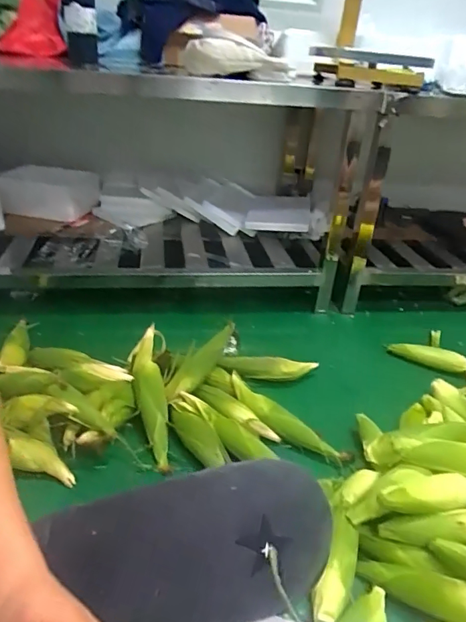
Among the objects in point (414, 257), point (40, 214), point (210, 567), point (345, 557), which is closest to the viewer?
point (210, 567)

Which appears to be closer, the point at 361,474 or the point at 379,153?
the point at 361,474

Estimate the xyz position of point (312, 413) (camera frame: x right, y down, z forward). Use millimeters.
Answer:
(212, 275, 1244)

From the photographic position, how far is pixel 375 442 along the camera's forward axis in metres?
1.02

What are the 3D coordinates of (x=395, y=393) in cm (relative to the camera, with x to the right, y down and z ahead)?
(45.9, 23.2, 131.6)

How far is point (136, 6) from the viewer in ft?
5.54

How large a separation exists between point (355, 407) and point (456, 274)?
2.793ft

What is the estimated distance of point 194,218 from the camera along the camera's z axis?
202.7cm

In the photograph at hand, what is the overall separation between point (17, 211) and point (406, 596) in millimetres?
1812

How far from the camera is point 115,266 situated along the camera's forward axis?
5.291 ft

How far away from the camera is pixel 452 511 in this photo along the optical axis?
0.89 meters

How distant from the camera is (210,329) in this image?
5.314 feet

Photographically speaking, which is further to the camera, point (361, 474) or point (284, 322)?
point (284, 322)

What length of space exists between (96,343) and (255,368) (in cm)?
60.6

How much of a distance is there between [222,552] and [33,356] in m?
1.03

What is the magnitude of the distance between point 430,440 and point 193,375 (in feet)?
1.94

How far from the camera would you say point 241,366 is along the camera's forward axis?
1.36 m

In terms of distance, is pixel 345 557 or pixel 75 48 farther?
pixel 75 48

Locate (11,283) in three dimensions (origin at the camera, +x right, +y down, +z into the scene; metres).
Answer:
(-0.738, -0.090, 1.552)

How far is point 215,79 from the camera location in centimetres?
126.5

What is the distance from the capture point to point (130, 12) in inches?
66.71

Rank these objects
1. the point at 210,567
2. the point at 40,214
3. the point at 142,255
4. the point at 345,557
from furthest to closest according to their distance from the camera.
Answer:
the point at 40,214 → the point at 142,255 → the point at 345,557 → the point at 210,567

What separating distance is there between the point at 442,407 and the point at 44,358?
107.9 cm
